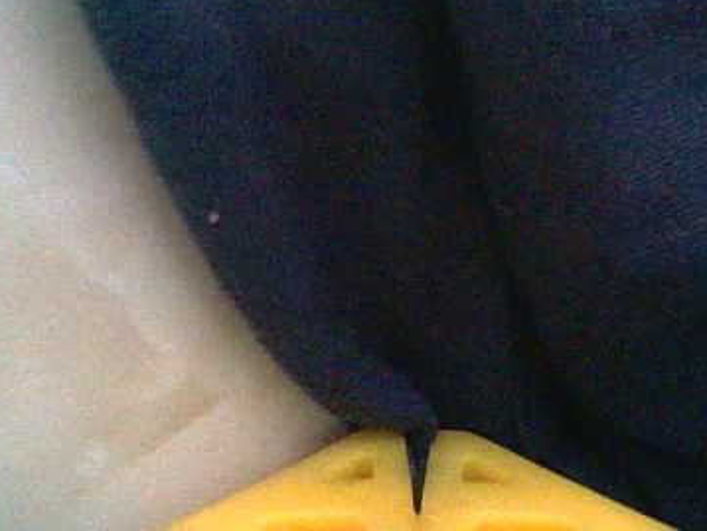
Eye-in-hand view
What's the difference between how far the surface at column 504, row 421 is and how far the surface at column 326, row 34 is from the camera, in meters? by 0.022 m
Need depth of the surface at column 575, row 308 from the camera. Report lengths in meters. Estimated at 0.087 m.
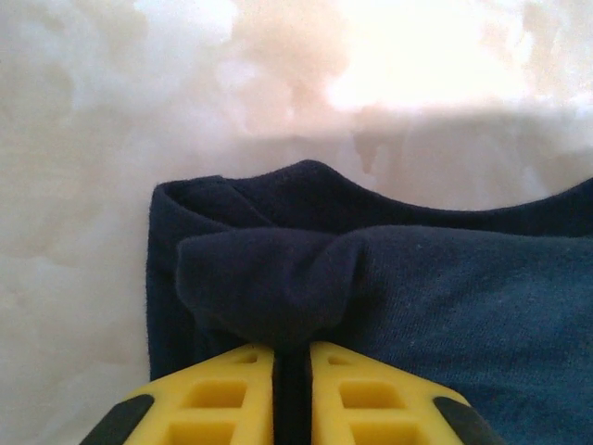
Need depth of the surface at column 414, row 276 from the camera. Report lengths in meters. Estimated at 0.096 m.
